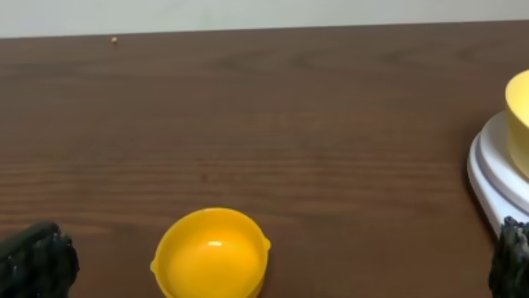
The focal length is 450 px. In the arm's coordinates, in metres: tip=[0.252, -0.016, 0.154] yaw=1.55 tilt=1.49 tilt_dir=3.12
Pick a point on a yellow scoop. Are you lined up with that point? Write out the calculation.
Yellow scoop: pixel (211, 254)
Spot straight below the gripper: below the image
Offset right in the image ≈ -0.049 m
Offset up in the image ≈ 0.127 m
Image right, in the arm's axes = (cos(yaw), sin(yaw)) = (cos(1.55), sin(1.55)) = (0.021, 1.000)
Image up, in the arm's axes = (-sin(yaw), cos(yaw)) = (-1.000, 0.021)
Move = offset right × image right + offset up × image up = -0.049 × (0.021, 1.000) + 0.127 × (-1.000, 0.021) = (-0.128, -0.046) m
New position = tip + move = (0.252, -0.016) + (-0.128, -0.046) = (0.124, -0.062) m
Distance to move = √((-0.128)² + (-0.046)²) = 0.136 m
Lined up (within 0.02 m)? 0.136 ≥ 0.02, so no
